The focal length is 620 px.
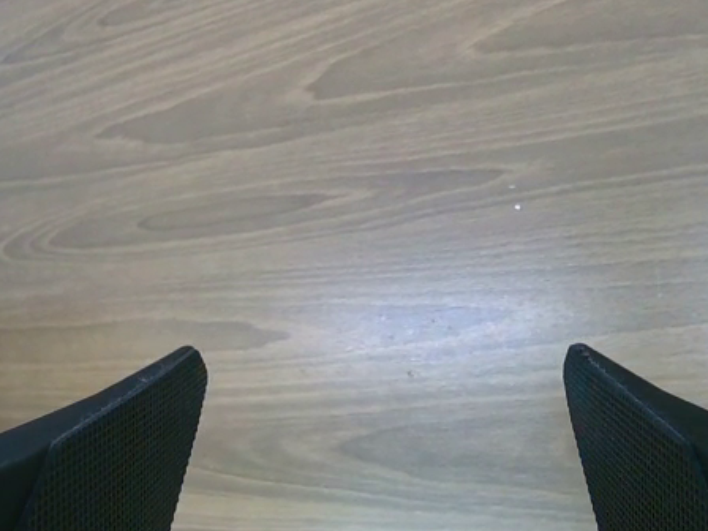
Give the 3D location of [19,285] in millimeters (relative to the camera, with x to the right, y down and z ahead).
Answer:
(-261, 16, 505)

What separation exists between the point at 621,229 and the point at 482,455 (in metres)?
0.129

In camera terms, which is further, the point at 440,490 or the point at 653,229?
the point at 440,490

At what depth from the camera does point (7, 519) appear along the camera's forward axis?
0.262ft

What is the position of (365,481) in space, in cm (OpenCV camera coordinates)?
(0.7, 11.6, 33.2)

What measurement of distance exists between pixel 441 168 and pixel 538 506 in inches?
7.03

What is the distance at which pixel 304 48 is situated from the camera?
0.394 metres

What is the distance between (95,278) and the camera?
18.17 inches

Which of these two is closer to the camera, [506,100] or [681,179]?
[681,179]

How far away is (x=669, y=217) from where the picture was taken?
0.895 ft

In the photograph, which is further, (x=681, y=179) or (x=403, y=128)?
(x=403, y=128)

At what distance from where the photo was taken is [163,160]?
1.452 ft

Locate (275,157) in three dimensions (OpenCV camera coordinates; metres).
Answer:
(-0.048, -0.067, 0.393)

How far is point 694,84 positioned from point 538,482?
0.658 feet

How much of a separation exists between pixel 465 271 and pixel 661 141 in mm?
113

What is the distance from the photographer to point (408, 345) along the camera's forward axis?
33.0cm

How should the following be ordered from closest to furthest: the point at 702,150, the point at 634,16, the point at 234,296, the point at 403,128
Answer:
the point at 702,150 < the point at 634,16 < the point at 403,128 < the point at 234,296

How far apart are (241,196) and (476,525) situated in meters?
0.240

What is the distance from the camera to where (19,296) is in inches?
19.81

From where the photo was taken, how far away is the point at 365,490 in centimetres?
33.1

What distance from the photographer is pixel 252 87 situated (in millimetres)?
411

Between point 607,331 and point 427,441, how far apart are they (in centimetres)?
10.7

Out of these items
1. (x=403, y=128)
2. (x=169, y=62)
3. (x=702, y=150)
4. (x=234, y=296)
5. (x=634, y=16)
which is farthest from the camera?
(x=169, y=62)
